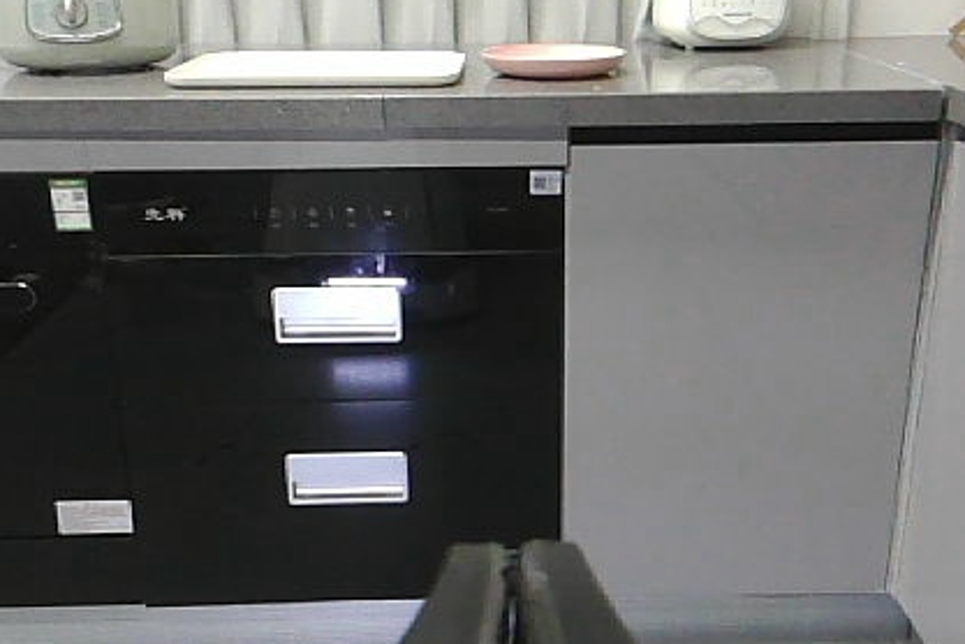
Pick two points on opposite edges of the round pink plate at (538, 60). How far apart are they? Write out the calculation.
True size ~ 17.9 cm
Opposite edges: (484, 60), (621, 60)
Size in the image = 621 - 484 = 137 px
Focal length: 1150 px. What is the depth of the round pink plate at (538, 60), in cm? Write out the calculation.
Depth = focal length * true size / size in the image = 1150 * 17.9 / 137 = 150.3 cm
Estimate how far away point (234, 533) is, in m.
1.593
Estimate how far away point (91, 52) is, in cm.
153.2
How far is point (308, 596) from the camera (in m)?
1.635
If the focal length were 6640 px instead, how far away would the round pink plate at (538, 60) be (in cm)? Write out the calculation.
Depth = focal length * true size / size in the image = 6640 * 17.9 / 137 = 867.6 cm
